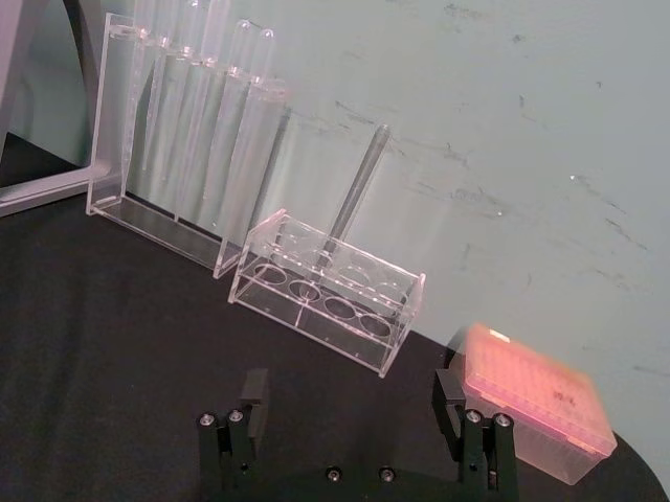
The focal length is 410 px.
**Question:** Please identify which of the spot at (77,387) and the spot at (85,20) is nearest the camera.
**Answer:** The spot at (77,387).

**Question:** closer one? the spot at (467,294) / the spot at (417,459)
**Answer:** The spot at (417,459).

**Question:** i need the depth for the spot at (118,51)
**Answer:** Approx. 0.354 m.

**Question:** Compute the depth of the spot at (370,185) in camera coordinates.
**Answer:** Approx. 0.396 m.

**Question:** Is it more than 0.2 m from the camera to the spot at (321,350)?
**Answer:** Yep.

**Question:** In the actual world, the spot at (77,387) is how far from the spot at (467,294)?
**Answer:** Approx. 0.331 m.

**Question:** I want to know how far the spot at (370,185) is from the spot at (85,20).
**Answer:** Approx. 0.289 m.

